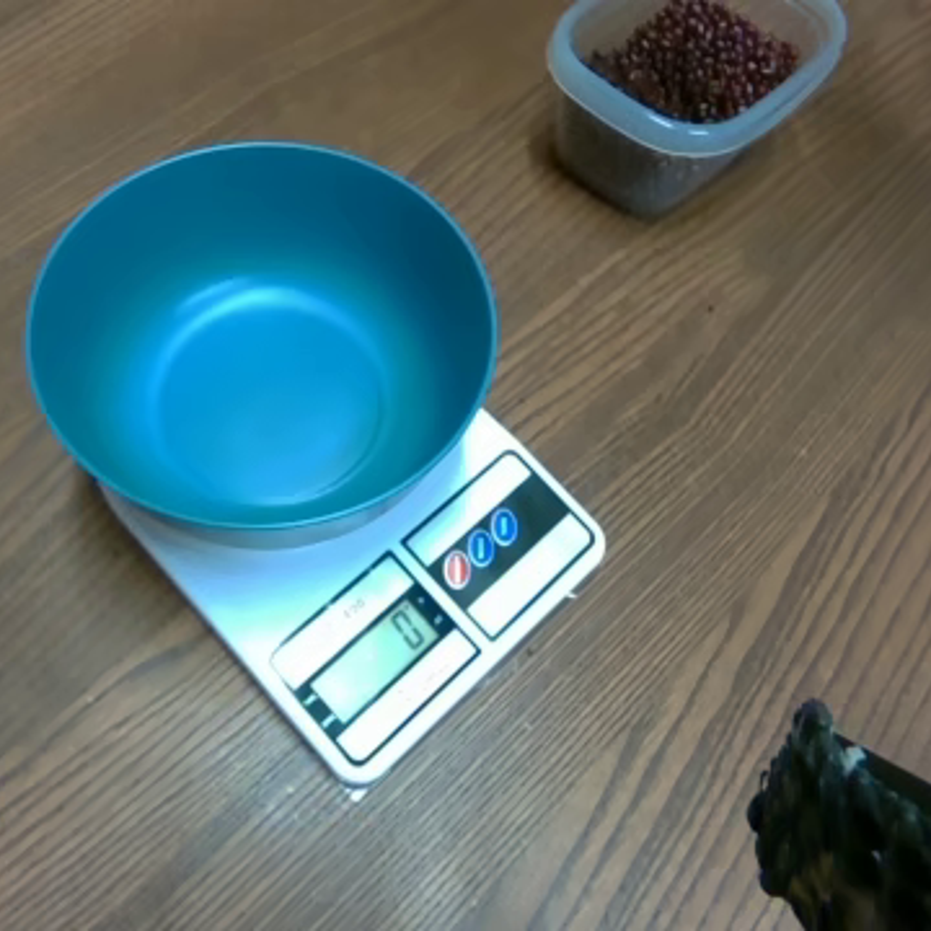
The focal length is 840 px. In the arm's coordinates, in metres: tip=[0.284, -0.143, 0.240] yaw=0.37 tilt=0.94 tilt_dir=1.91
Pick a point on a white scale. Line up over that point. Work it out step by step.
White scale: at (368, 619)
Going straight down, the gripper lands at: (342, 866)
Gap right in the picture ≈ 0.008 m
Gap up in the picture ≈ 0.090 m
Picture right, in the arm's axes = (cos(yaw), sin(yaw)) = (cos(0.37), sin(0.37)) = (0.932, 0.362)
Picture up, in the arm's axes = (-sin(yaw), cos(yaw)) = (-0.362, 0.932)
Move = gap right × picture right + gap up × picture up = 0.008 × (0.932, 0.362) + 0.090 × (-0.362, 0.932) = (-0.025, 0.087) m
New position = tip + move = (0.284, -0.143) + (-0.025, 0.087) = (0.259, -0.056) m
Distance to move = √((-0.025)² + 0.087²) = 0.091 m
Lined up before moving (within 0.02 m)? 0.091 ≥ 0.02, so no
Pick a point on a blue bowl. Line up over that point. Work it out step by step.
Blue bowl: at (265, 311)
Going straight down, the gripper lands at: (342, 866)
Gap right in the picture ≈ -0.042 m
Gap up in the picture ≈ 0.222 m
Picture right, in the arm's axes = (cos(yaw), sin(yaw)) = (cos(0.37), sin(0.37)) = (0.932, 0.362)
Picture up, in the arm's axes = (-sin(yaw), cos(yaw)) = (-0.362, 0.932)
Move = gap right × picture right + gap up × picture up = -0.042 × (0.932, 0.362) + 0.222 × (-0.362, 0.932) = (-0.120, 0.192) m
New position = tip + move = (0.284, -0.143) + (-0.120, 0.192) = (0.164, 0.049) m
Distance to move = √((-0.120)² + 0.192²) = 0.226 m
Lined up before moving (within 0.02 m)? 0.226 ≥ 0.02, so no
